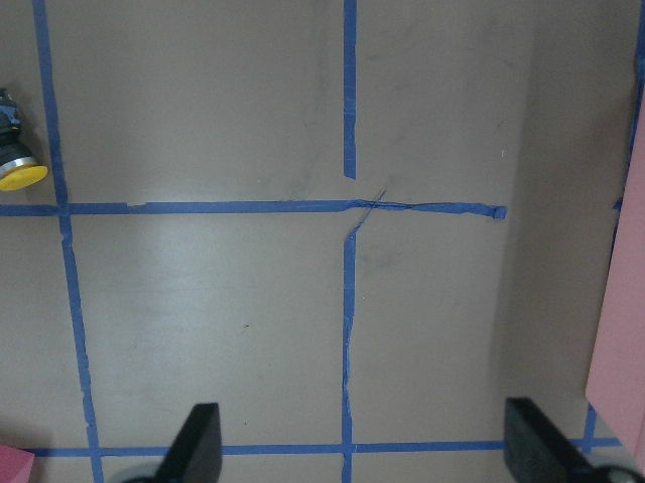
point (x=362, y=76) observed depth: 0.376 m.
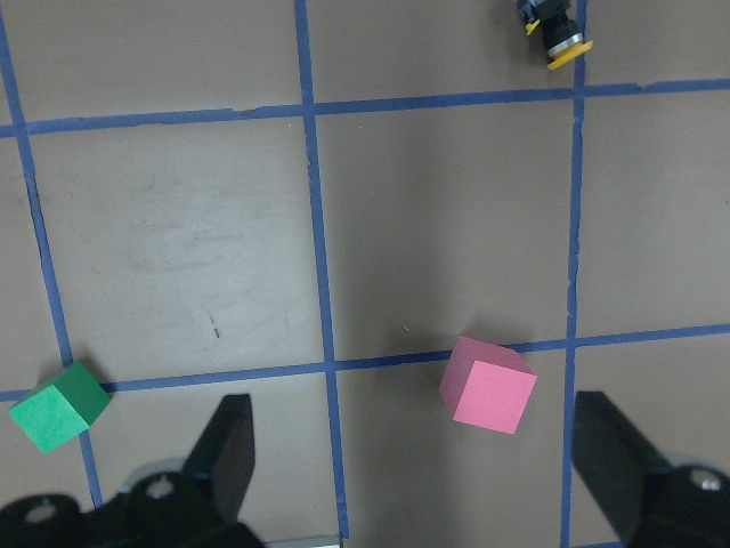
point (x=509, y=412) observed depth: 0.472 m.
